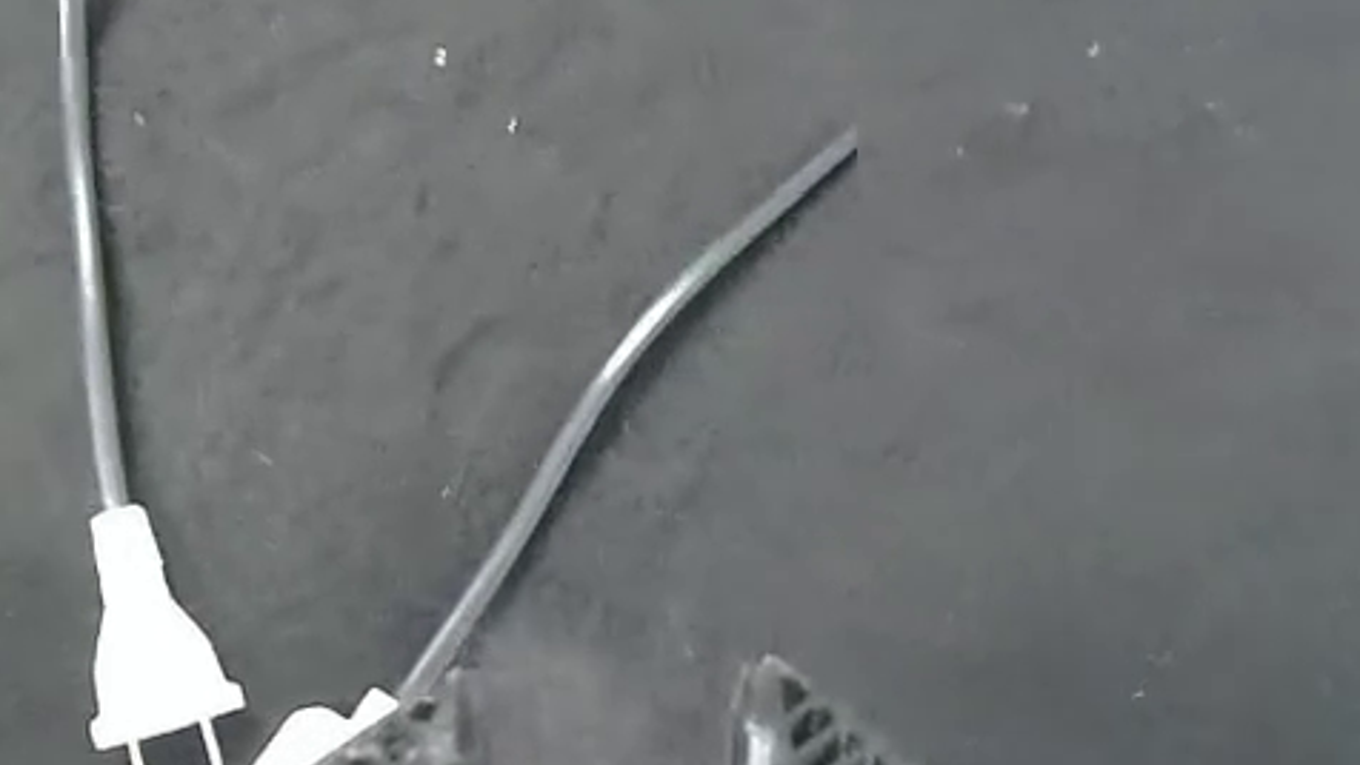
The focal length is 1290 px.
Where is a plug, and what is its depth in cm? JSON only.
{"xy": [161, 680], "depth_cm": 22.4}
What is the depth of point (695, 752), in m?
0.23
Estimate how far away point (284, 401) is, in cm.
23.1
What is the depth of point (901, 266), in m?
0.23
